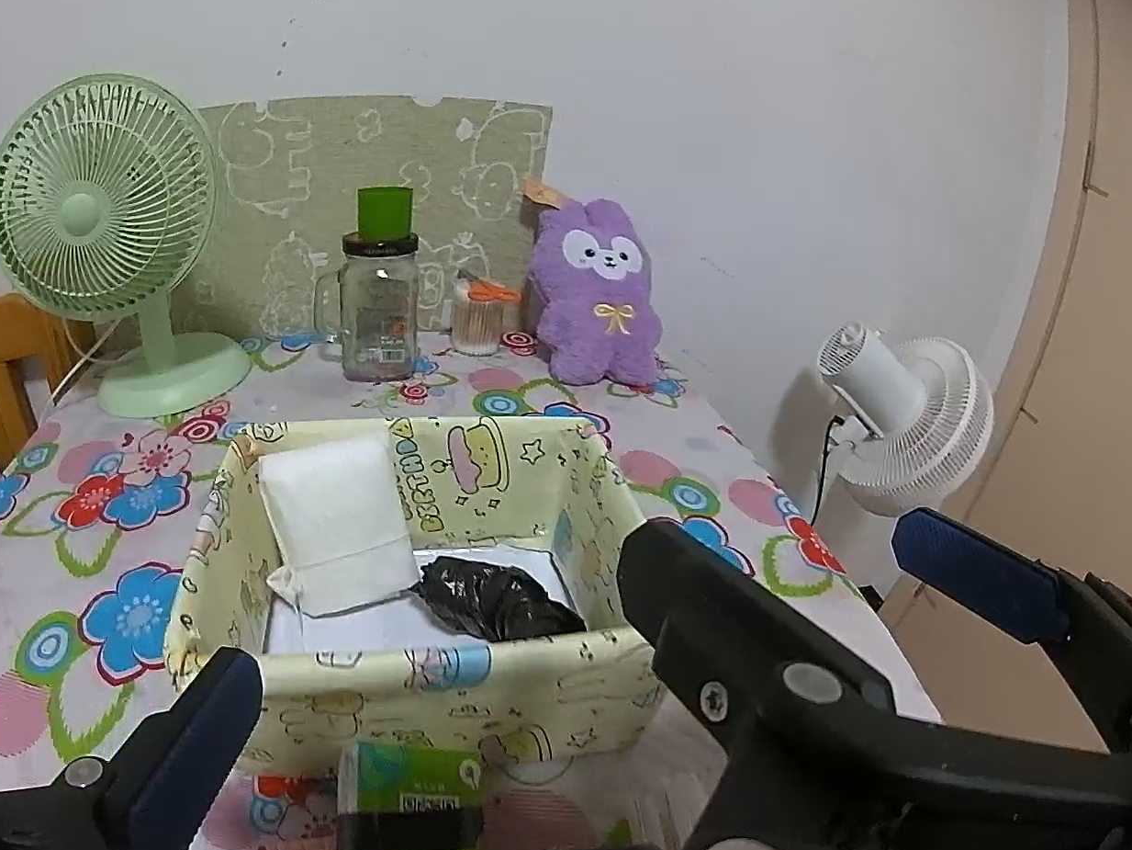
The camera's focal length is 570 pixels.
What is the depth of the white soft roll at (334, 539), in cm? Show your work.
Real size ≈ 8.6 cm
Edge pixels: (312, 445), (351, 607)
Apparent size = sqrt((351 - 312)^2 + (607 - 445)^2) = 167 px
Depth = focal length * real size / apparent size = 570 * 8.6 / 167 = 29.4 cm
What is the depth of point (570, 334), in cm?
54.9
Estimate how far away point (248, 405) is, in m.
0.487
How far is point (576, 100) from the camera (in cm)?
51.7
